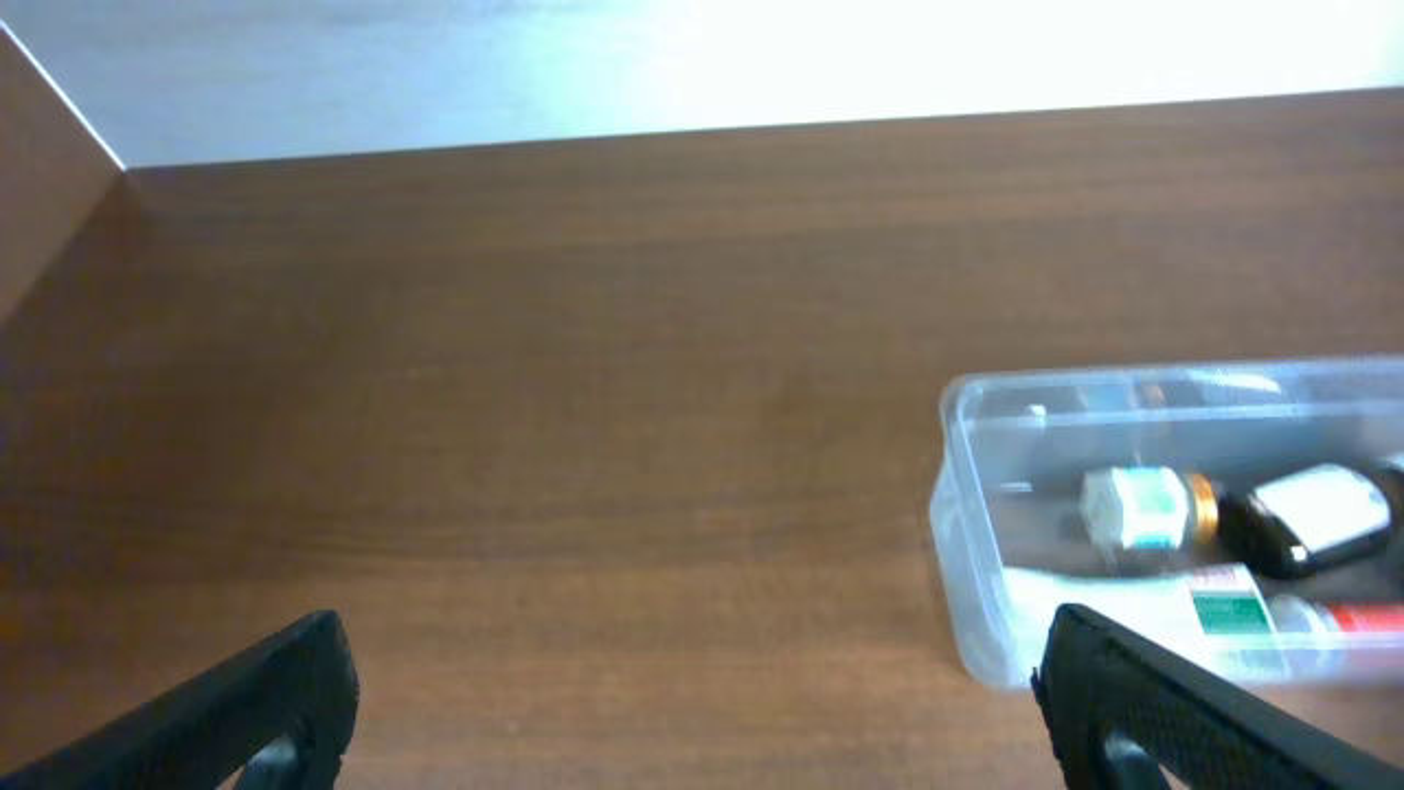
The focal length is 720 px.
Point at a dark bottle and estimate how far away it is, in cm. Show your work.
Pixel: (1312, 518)
Edges: (1302, 472), (1332, 566)
Size in the image = √((1332 − 1302)² + (566 − 472)²) = 99 px
Physical size ≈ 4.9 cm
Distance = focal length × physical size ÷ size in the image = 720 × 4.9 ÷ 99 = 35.6 cm
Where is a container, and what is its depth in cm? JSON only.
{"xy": [1240, 420], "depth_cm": 36.3}
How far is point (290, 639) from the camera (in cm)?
8.2
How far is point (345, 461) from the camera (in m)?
0.457
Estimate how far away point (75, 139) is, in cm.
63.9
